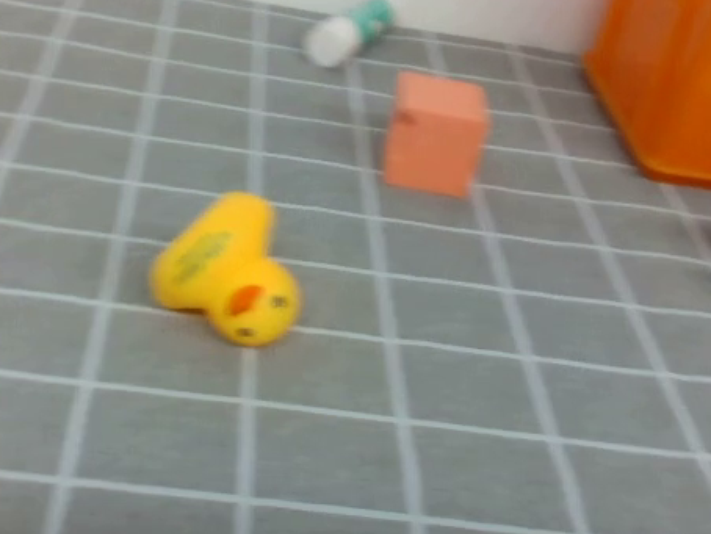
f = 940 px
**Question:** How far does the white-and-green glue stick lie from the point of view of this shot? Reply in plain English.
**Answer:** Roughly 47.9 cm.

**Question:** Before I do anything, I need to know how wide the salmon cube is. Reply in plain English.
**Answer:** Approximately 3.9 cm.

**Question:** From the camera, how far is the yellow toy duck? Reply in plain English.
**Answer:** 28.8 cm or so.

